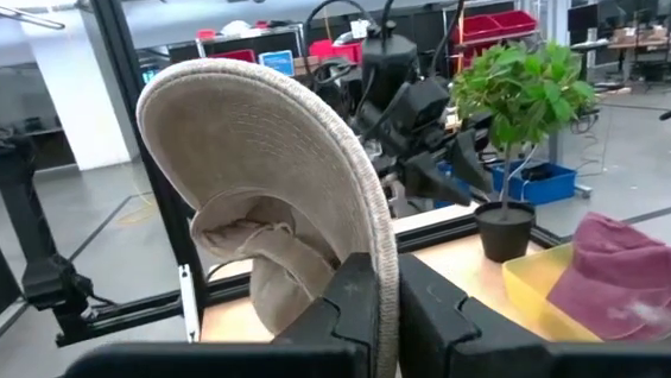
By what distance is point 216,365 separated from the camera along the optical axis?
0.04m

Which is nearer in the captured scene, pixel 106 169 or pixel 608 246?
pixel 608 246

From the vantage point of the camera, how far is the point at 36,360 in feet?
7.50

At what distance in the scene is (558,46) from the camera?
1.973 feet

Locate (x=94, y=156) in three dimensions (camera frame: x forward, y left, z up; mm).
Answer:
(5311, 3300, 444)

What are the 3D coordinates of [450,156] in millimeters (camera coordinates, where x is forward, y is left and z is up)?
(448, -135, 38)

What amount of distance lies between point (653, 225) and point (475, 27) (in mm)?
2100

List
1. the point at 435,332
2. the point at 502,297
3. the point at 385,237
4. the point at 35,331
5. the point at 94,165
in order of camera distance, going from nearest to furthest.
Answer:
1. the point at 435,332
2. the point at 385,237
3. the point at 502,297
4. the point at 35,331
5. the point at 94,165

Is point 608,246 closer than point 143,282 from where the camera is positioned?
Yes

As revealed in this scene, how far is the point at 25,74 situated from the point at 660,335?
639.1 cm

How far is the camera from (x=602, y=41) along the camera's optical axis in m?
4.25

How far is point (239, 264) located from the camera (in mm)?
958

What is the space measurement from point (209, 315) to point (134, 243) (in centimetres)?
304.6

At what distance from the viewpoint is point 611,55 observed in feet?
14.26

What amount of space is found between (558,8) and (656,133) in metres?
1.77

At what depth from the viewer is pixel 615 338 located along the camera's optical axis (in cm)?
49.7

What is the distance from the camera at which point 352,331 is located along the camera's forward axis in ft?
0.20

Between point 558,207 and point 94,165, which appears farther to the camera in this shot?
point 94,165

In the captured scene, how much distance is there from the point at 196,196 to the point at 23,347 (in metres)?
3.15

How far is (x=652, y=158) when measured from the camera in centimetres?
311.3

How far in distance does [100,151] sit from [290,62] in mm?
4318

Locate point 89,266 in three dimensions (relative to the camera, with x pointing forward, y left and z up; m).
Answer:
(3.135, 2.001, -0.635)

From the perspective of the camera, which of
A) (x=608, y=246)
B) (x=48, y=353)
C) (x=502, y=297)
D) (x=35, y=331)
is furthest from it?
(x=35, y=331)
